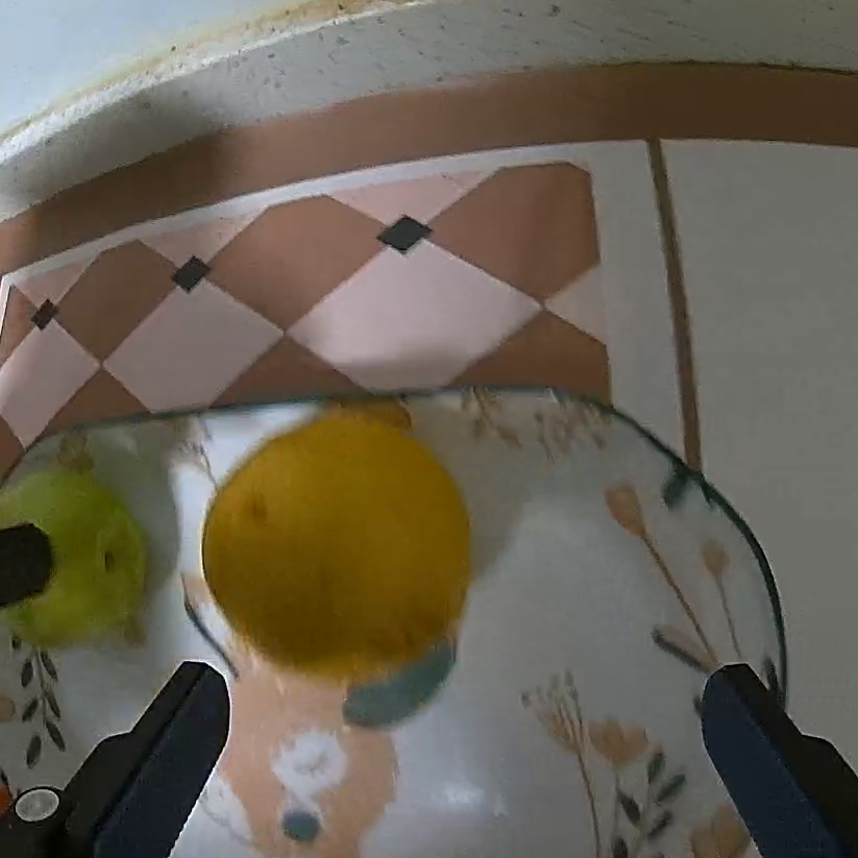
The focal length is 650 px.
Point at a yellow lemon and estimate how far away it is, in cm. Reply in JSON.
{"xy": [337, 540], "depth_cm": 12.4}
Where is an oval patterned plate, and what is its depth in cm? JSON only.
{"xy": [510, 804], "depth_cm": 16.4}
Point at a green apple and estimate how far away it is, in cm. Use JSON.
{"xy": [99, 559], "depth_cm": 16.1}
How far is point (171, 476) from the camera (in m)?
0.19
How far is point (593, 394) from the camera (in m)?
0.18
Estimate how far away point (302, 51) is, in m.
0.18
